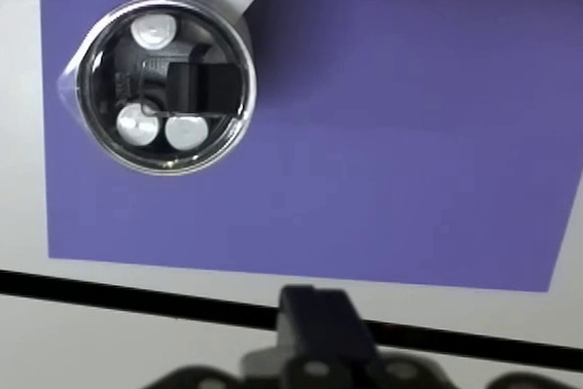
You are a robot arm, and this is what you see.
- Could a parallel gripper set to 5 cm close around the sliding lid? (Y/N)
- N
